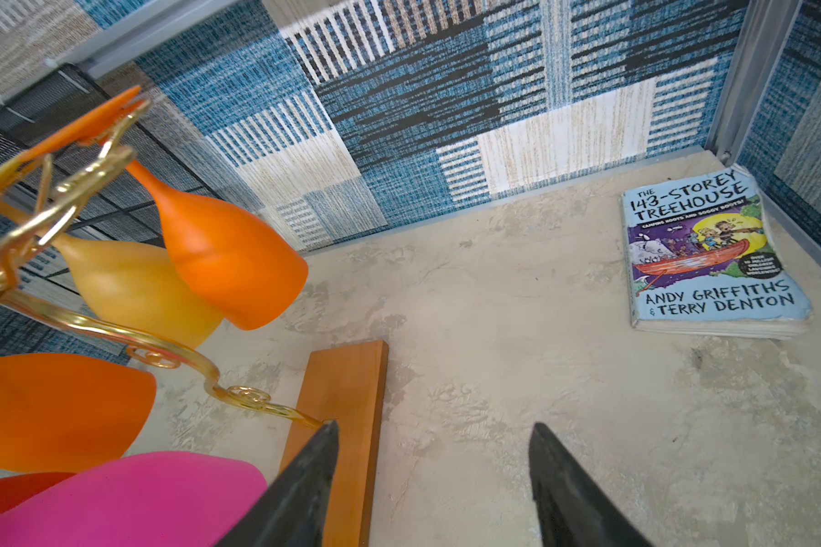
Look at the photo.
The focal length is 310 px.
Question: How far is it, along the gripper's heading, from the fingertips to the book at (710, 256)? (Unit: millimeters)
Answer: Approx. 243 millimeters

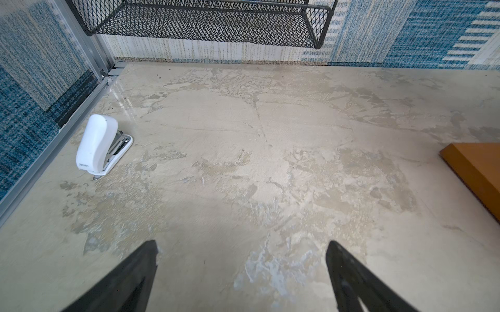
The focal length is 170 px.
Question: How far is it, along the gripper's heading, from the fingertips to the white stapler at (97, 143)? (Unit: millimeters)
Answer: Approx. 107 millimeters

